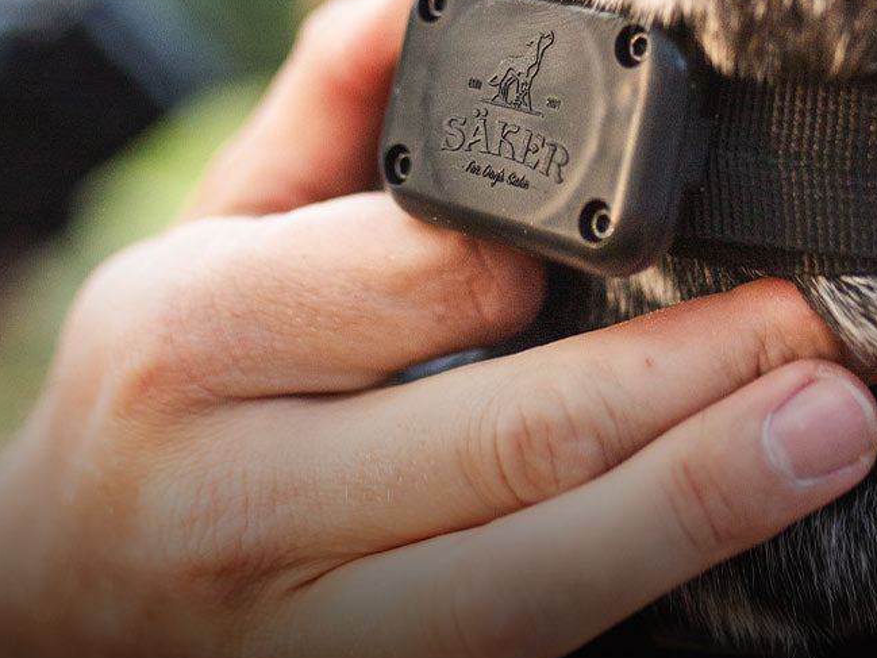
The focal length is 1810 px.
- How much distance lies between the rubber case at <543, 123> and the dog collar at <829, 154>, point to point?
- Roughly 4.0 cm.
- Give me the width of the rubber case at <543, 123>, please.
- Roughly 4.4 cm.
